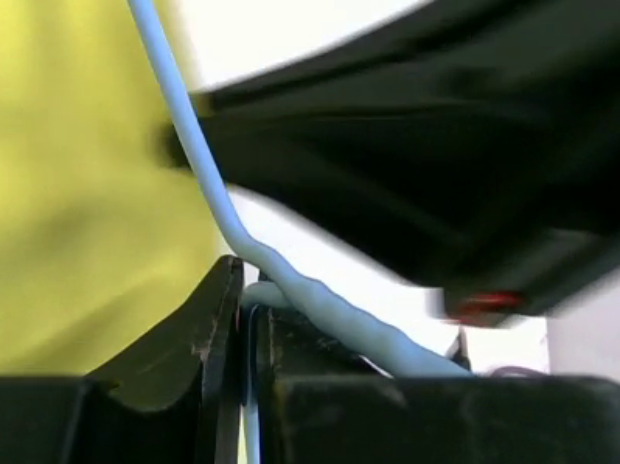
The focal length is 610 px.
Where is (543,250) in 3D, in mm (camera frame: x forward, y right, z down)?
(138, 52, 4)

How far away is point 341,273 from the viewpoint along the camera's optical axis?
314 mm

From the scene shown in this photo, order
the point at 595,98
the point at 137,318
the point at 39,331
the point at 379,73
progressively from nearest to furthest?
the point at 595,98
the point at 379,73
the point at 39,331
the point at 137,318

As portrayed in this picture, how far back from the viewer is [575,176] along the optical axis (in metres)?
0.127

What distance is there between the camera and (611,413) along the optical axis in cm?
3.4

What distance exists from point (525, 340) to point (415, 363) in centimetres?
54.5

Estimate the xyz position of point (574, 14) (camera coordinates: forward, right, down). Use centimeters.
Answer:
(11.2, 4.9, -4.0)

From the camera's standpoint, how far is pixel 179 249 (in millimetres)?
191

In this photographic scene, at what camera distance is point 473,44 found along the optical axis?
0.127 m

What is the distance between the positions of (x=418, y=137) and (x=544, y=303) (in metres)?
0.053

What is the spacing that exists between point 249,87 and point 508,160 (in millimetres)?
65

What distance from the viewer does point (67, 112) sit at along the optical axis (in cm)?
15.9

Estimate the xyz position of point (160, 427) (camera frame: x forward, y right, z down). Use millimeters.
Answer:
(45, -11, 14)

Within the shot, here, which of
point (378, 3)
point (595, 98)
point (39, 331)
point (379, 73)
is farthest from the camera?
point (378, 3)

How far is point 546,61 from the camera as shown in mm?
112

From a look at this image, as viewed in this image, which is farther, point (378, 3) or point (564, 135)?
point (378, 3)

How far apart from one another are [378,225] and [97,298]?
82 mm

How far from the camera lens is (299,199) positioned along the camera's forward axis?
6.45 inches

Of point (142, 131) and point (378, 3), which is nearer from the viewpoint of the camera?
point (142, 131)

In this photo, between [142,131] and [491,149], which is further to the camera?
[142,131]

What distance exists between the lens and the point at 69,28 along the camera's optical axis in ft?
0.518

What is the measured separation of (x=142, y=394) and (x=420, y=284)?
0.369ft
